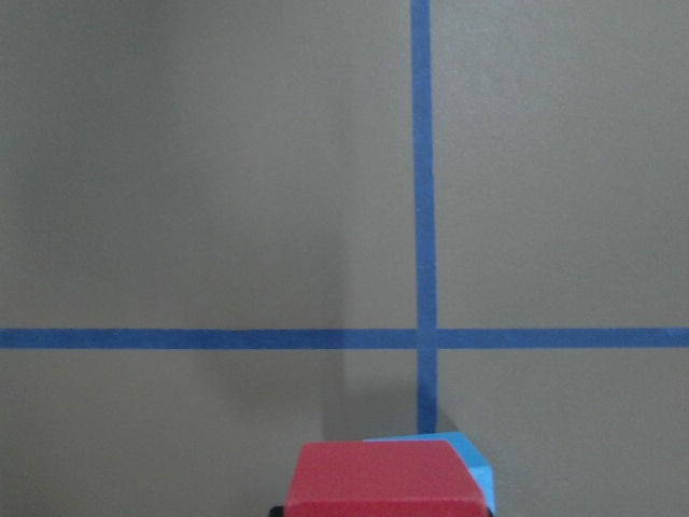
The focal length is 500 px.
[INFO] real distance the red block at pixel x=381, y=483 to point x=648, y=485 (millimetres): 187
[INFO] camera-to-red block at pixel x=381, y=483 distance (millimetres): 136
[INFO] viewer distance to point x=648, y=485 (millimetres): 247
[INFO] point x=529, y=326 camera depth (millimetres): 250
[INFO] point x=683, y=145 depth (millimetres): 257
